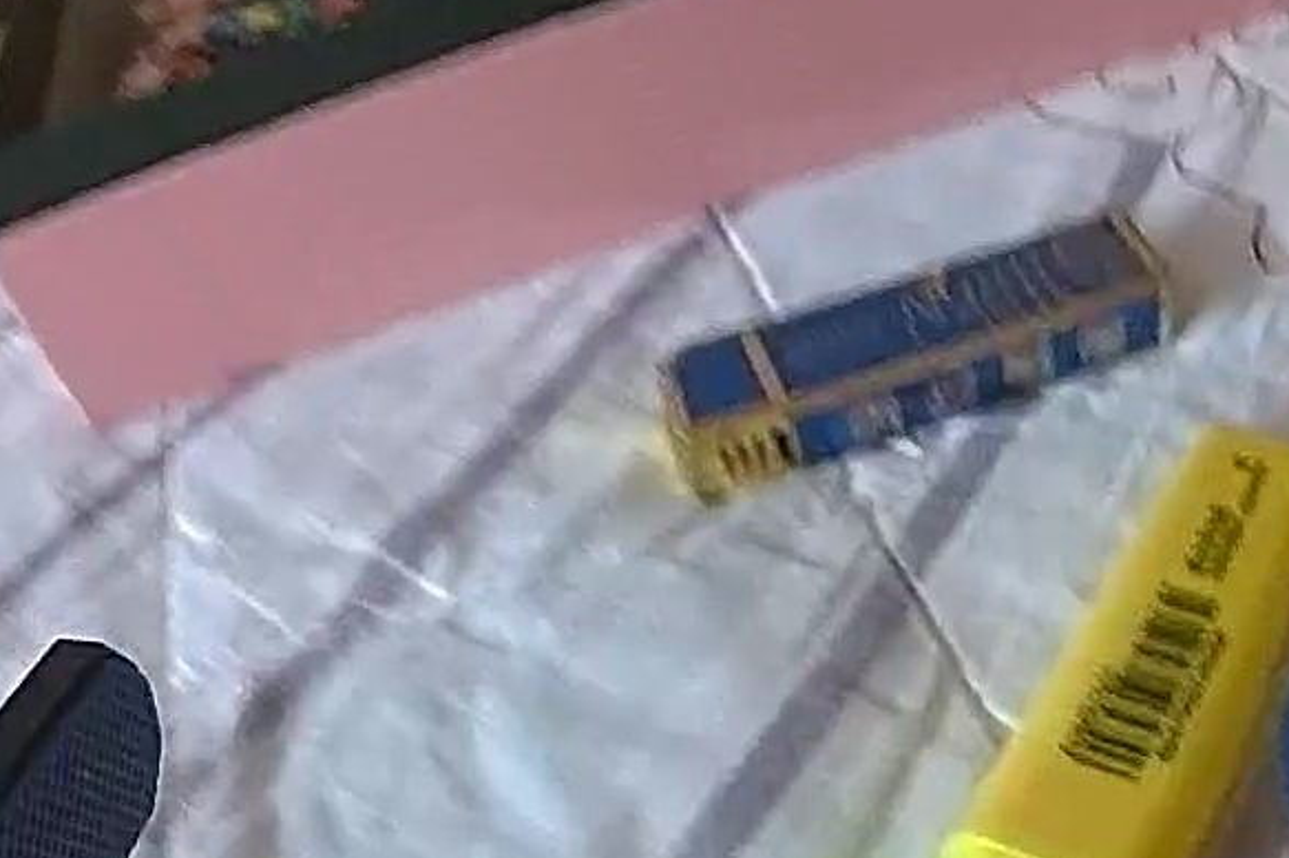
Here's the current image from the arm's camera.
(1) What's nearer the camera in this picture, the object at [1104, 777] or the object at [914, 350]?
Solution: object at [1104, 777]
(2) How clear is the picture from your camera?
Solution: Rather blurry and low in detail
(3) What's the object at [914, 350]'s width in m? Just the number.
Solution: 0.023
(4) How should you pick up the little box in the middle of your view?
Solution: Grip it gently across its narrow sides so that it doesn't get crushed.
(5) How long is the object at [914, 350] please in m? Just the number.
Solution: 0.080
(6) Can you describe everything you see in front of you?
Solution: A small blue and yellow box lies on a wrinkled white surface with darker stripes, and a bright yellow object with a printed barcode sits at the lower right. A flat pink strip with a dark edge crosses the top of the view. A dark, textured gripper finger pokes in at the lower left.
